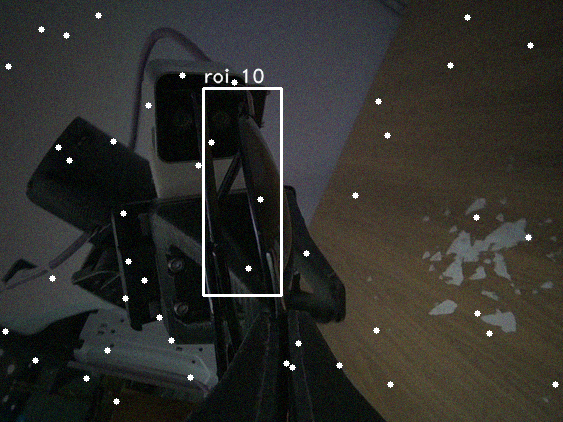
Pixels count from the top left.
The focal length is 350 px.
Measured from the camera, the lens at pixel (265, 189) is 106mm away.
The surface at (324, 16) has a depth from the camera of 747mm.
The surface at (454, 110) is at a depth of 480mm.
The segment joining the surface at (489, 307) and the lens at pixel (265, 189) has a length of 316mm.
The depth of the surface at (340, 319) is 124mm.
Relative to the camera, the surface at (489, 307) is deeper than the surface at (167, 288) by 175mm.
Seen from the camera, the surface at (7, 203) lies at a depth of 652mm.
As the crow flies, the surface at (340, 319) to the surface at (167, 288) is 77mm.
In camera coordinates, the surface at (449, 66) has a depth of 527mm.
